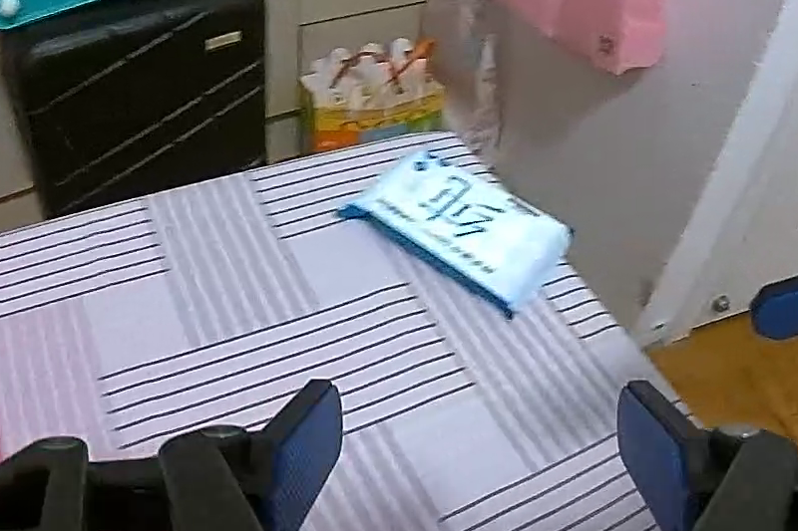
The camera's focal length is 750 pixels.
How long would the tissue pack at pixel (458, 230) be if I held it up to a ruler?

11cm

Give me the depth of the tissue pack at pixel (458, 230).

42cm

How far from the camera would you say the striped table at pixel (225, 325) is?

37cm

